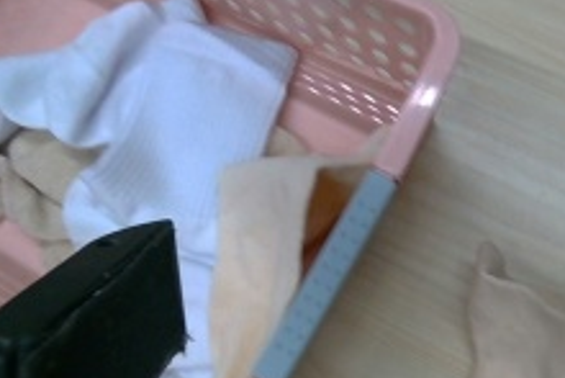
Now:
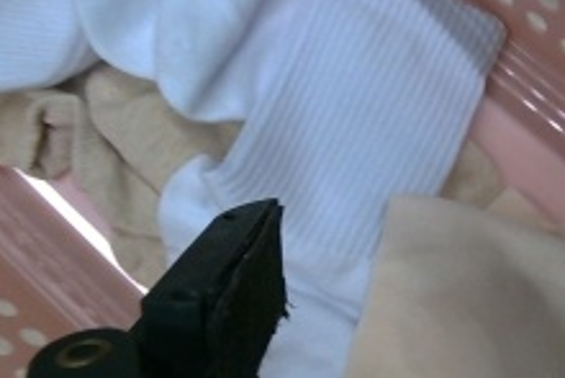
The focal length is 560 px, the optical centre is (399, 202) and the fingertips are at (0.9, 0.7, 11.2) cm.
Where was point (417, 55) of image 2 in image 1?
[230, 76]
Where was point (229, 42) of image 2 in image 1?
[95, 92]
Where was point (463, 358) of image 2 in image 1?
[282, 266]
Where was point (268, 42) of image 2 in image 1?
[127, 90]
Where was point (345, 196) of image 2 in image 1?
[192, 179]
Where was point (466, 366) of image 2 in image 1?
[284, 270]
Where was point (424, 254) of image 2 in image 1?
[243, 199]
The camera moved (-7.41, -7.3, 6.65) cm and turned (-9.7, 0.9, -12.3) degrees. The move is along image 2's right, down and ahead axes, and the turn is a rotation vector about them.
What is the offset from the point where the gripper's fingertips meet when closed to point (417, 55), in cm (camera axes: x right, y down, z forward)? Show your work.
Same point in image 1: (230, 76)
Lens distortion: small
Without the rotation = (230, 76) rotated by (9.7, -0.9, 12.3) degrees = (253, -66)
Parallax in x = 253 - 417 = -164 px
Pixels from centre = 253 - 399 = -146 px
Depth = (focal length * move right - pixels from centre * move ahead) / parallax = (560 * (-7.41) - (-146) * 6.65) / (-164) = (-4149.6 - (-970.9)) / (-164) = -3178.7 / (-164) = 19.4 cm
Right of the camera = (x - centre x) * depth / focal length = (417 - 399) * 19.4 / 560 = 0.6 cm
Down from the camera = (y - centre y) * depth / focal length = (55 - 202) * 19.4 / 560 = -5.1 cm
Offset = (right, down, depth) - fingertips = (0.6, -5.1, 19.4) - (0.9, 0.7, 11.2) = (-0.3, -5.8, 8.2) cm
Between the fingers? no
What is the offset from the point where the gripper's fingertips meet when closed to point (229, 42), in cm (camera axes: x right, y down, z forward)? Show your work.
Same point in image 1: (95, 92)
Lens distortion: small
Without the rotation = (95, 92) rotated by (9.7, -0.9, 12.3) degrees = (108, -81)
Parallax in y = -81 - 42 = -123 px
Pixels from centre = -81 - 202 = -283 px
Depth = (focal length * move down - pixels from centre * move ahead) / parallax = (560 * (-7.3) - (-283) * 6.65) / (-123) = (-4088 - (-1881.95)) / (-123) = -2206.05 / (-123) = 17.9 cm
Right of the camera = (x - centre x) * depth / focal length = (229 - 399) * 17.9 / 560 = -5.4 cm
Down from the camera = (y - centre y) * depth / focal length = (42 - 202) * 17.9 / 560 = -5.1 cm
Offset = (right, down, depth) - fingertips = (-5.4, -5.1, 17.9) - (0.9, 0.7, 11.2) = (-6.3, -5.8, 6.7) cm
Between the fingers? no
